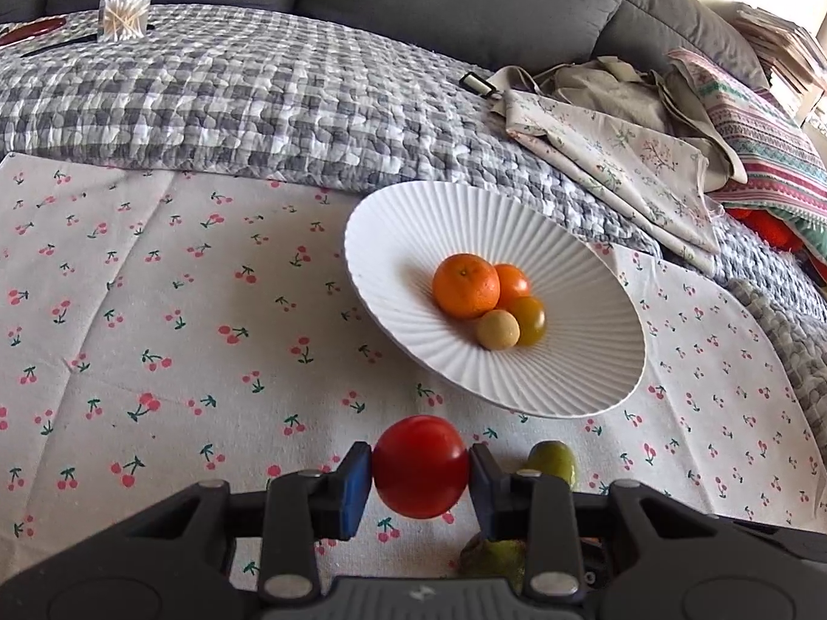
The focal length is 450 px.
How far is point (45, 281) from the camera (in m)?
0.212
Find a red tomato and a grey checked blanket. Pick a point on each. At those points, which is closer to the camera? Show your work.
Red tomato: pixel (421, 465), depth ≈ 13.9 cm
Grey checked blanket: pixel (214, 90), depth ≈ 31.5 cm
Comparison: 13.9 < 31.5
Closer to the camera: red tomato
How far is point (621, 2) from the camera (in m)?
0.678
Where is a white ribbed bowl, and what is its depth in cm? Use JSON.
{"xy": [585, 388], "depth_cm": 25.5}
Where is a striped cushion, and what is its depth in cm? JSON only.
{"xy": [773, 151], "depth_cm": 51.8}
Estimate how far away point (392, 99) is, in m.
0.389
